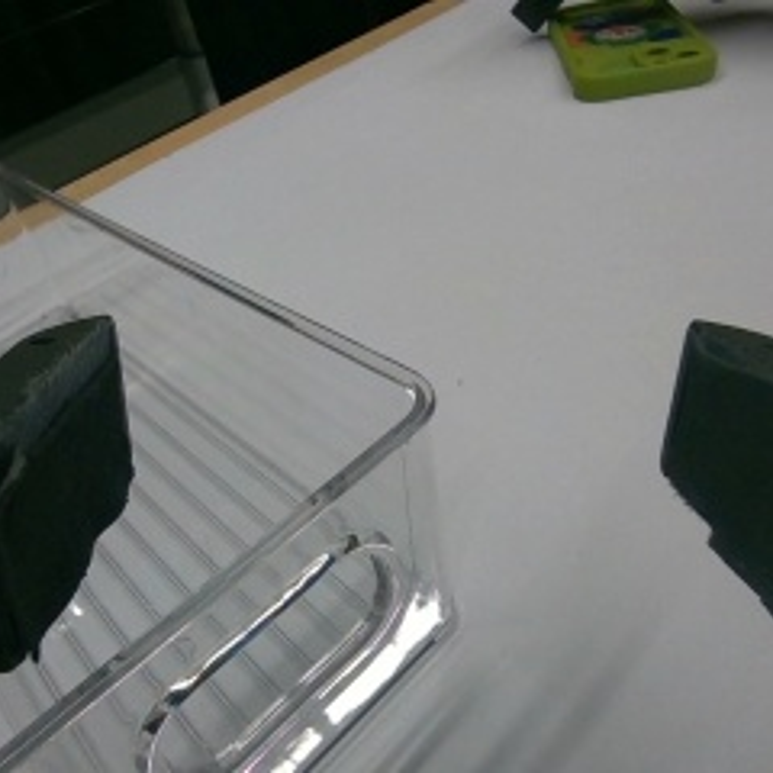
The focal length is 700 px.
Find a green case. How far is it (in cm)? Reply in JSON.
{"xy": [629, 46], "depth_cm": 41.4}
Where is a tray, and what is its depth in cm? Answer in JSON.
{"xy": [259, 607], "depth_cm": 11.6}
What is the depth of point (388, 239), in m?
0.32
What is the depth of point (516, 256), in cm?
29.1
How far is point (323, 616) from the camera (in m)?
0.18
